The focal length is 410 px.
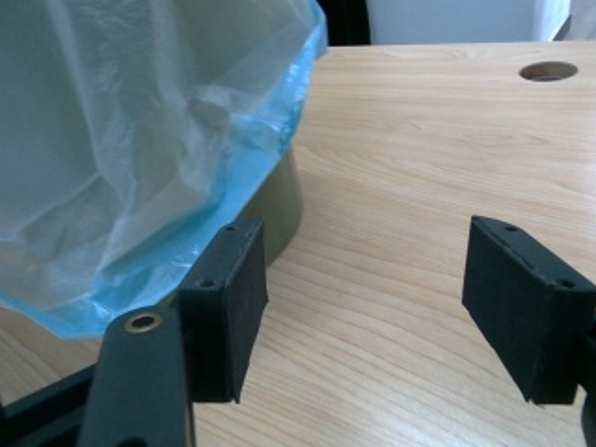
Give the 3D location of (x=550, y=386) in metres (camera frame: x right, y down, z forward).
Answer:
(0.047, 0.031, 0.072)

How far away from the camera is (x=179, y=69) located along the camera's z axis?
0.150 meters

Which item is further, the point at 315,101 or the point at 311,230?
the point at 315,101

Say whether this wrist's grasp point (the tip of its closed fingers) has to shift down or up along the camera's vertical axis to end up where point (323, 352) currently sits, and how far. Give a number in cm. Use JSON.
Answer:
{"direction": "down", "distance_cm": 5.4}

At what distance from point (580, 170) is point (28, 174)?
294 millimetres

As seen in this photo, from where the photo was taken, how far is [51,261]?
166 mm

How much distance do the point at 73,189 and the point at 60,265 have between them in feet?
0.105

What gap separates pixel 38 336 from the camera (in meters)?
0.257

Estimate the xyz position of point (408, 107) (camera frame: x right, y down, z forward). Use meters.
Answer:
(0.105, -0.110, 0.375)

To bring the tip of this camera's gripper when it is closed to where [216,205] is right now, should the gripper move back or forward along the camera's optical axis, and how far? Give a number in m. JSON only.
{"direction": "forward", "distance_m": 0.057}

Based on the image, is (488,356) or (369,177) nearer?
(488,356)

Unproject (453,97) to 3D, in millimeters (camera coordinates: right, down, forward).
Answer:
(146, -118, 369)

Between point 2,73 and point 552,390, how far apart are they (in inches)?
6.83

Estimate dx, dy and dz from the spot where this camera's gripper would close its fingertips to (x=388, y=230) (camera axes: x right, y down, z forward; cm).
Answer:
(3.9, -0.4, 13.7)

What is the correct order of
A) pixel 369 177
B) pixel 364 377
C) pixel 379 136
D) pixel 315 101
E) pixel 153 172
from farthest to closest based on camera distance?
pixel 315 101 > pixel 379 136 > pixel 369 177 > pixel 364 377 > pixel 153 172

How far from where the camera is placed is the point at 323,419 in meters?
0.168

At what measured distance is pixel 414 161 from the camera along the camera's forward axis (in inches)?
11.89

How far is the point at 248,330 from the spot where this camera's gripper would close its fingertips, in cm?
3.8

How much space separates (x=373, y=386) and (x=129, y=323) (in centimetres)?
13.1

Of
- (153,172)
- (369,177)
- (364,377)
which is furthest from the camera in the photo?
(369,177)

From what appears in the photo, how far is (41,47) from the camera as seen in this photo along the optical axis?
0.439 feet

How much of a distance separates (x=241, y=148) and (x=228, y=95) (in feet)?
0.069

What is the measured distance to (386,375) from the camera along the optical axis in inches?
6.91

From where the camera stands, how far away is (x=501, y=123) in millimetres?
312

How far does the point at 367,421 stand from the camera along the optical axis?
162 millimetres

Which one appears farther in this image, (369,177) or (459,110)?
(459,110)

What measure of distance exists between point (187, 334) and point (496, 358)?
143 millimetres
